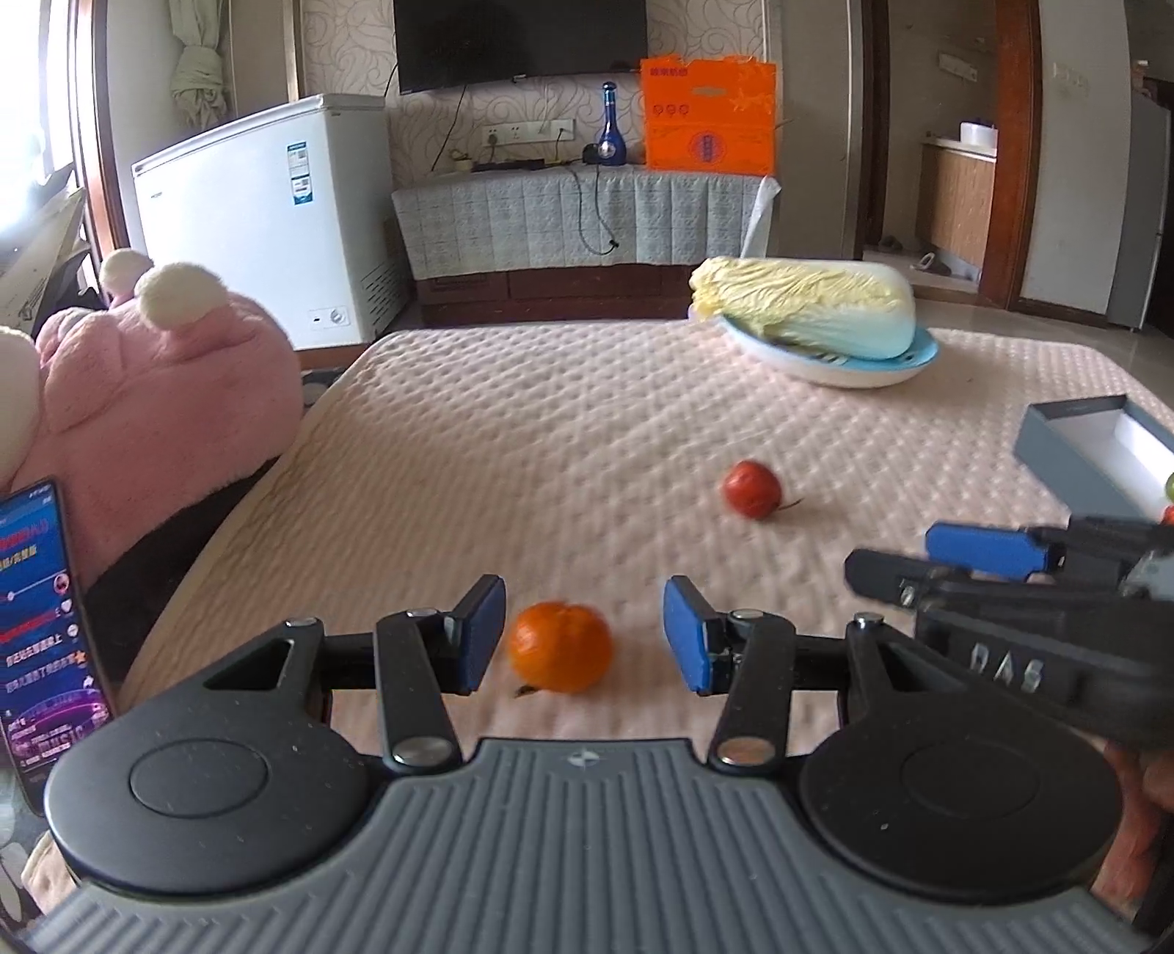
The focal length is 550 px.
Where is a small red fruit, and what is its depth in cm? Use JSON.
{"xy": [750, 490], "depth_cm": 27.3}
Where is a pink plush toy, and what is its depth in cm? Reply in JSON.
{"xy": [147, 397], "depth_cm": 23.7}
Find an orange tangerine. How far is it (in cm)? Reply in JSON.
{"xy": [562, 646], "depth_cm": 19.1}
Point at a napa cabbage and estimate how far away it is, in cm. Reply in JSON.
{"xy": [808, 309], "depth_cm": 41.2}
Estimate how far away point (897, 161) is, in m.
2.721
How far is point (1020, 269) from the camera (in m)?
1.938
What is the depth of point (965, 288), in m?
2.290
